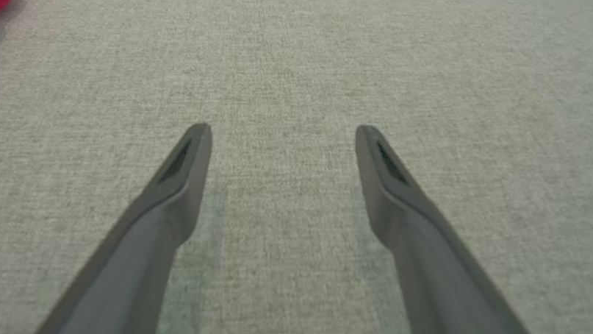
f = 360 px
> Is distance camera to the spot at x=552, y=23 smaller than 16 centimetres? Yes or no?
No.
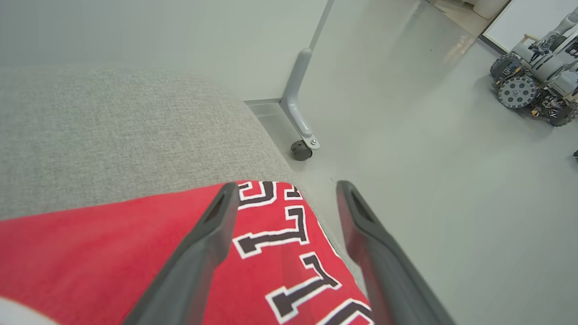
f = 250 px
> Is distance camera to the garment seen at x=79, y=240 smaller than 5 centimetres? Yes or no?
No.
